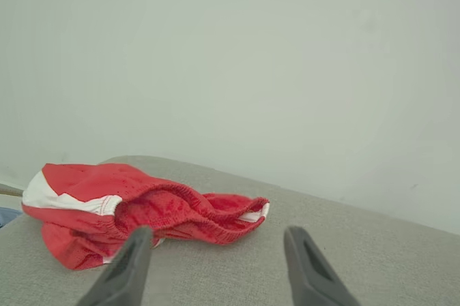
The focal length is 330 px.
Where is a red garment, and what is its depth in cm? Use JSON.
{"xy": [92, 202], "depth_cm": 30.1}
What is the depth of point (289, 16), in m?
0.54
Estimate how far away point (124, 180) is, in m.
0.33
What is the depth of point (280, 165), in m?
0.66
